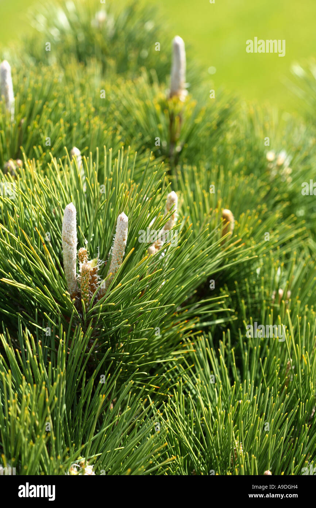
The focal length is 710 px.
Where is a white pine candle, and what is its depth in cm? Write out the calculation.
Pixel: (69, 247)
Opposite edges: (68, 204), (71, 297)
Span in the image = √((71 - 68)² + (297 - 204)²) = 93 px
True span ≈ 6.2 cm
Depth = focal length × true span / span in the image = 710 × 6.2 / 93 = 47.3 cm
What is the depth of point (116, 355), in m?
0.519
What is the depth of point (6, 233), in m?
0.518
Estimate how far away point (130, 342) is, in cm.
52.0
